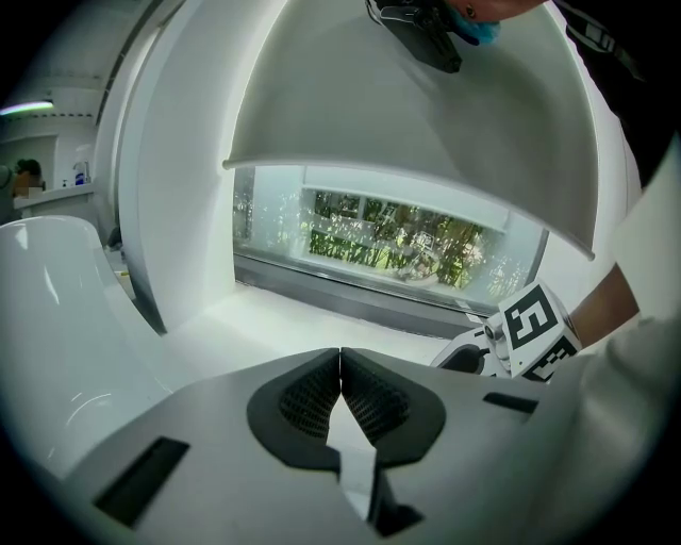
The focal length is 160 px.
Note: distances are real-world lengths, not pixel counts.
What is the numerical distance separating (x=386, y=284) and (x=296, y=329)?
0.961 ft

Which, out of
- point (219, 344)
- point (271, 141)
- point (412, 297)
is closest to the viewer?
point (271, 141)

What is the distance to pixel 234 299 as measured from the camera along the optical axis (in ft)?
1.21

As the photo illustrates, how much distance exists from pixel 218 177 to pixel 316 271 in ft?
1.14

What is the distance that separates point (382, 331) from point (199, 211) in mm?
467

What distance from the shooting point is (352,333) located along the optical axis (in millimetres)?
338

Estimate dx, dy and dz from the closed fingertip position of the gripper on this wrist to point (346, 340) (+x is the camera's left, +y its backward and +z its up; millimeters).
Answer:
(-4, -209, -89)

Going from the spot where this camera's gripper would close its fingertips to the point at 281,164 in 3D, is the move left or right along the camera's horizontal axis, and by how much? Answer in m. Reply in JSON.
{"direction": "left", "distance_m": 0.103}

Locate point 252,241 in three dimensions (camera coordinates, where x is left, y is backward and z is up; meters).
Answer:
(0.397, -0.669, 0.140)

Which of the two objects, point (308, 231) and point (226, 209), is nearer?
point (226, 209)

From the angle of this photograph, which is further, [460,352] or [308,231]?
[308,231]

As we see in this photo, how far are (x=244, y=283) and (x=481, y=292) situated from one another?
2.963 feet

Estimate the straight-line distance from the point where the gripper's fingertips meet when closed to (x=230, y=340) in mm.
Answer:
269

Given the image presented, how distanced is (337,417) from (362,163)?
0.34 m

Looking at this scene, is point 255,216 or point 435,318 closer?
point 435,318

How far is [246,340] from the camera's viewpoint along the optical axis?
26.5 cm

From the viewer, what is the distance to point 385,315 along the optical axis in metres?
0.37

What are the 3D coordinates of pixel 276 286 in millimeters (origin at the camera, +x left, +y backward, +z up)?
(177, -423, -41)

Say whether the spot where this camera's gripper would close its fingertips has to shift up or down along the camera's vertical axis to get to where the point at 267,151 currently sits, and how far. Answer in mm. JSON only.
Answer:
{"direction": "up", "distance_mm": 255}

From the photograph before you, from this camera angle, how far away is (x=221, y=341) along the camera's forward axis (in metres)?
0.25

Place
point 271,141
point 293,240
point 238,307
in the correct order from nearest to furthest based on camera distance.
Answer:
point 271,141 < point 238,307 < point 293,240

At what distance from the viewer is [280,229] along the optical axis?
0.62 m

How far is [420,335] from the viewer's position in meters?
0.36

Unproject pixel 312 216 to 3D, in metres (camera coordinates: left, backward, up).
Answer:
(0.115, -0.634, 0.228)

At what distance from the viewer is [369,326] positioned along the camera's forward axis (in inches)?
14.60

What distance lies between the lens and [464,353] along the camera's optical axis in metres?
0.18
